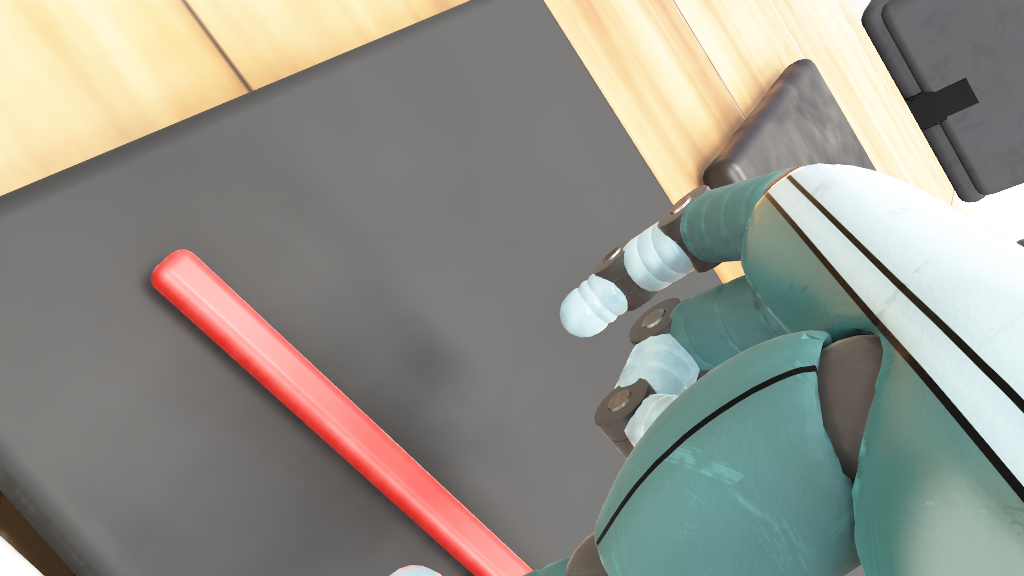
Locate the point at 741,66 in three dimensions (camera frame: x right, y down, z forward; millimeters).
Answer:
(140, -135, 454)

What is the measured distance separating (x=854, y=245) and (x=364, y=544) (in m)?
0.128

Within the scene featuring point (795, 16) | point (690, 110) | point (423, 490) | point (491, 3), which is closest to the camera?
point (423, 490)

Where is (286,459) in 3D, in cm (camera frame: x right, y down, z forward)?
(-5.0, 3.8, 16.5)

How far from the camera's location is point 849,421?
0.073 metres

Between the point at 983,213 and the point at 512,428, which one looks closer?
the point at 512,428

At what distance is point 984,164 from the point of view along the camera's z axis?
5.191ft

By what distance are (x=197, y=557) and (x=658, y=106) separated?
0.298 metres

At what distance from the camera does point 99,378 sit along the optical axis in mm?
145

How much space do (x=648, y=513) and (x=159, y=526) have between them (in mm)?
105

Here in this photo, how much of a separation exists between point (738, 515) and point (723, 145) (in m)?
0.355

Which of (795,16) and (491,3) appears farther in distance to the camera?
(795,16)

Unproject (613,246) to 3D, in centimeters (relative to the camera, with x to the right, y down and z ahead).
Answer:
(3.7, -1.5, 27.1)

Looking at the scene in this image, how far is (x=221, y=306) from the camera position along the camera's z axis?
0.517 ft

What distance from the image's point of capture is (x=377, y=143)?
0.211m

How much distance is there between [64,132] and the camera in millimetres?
177

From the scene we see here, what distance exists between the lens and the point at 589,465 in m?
0.227

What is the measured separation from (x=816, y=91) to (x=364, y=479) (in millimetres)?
401

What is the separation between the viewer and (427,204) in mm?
217

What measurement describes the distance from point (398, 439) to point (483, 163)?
0.314 ft

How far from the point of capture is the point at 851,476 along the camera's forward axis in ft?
0.244

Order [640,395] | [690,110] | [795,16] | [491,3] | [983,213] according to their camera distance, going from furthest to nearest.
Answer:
[983,213] → [795,16] → [690,110] → [491,3] → [640,395]

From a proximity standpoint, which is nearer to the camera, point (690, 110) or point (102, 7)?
point (102, 7)
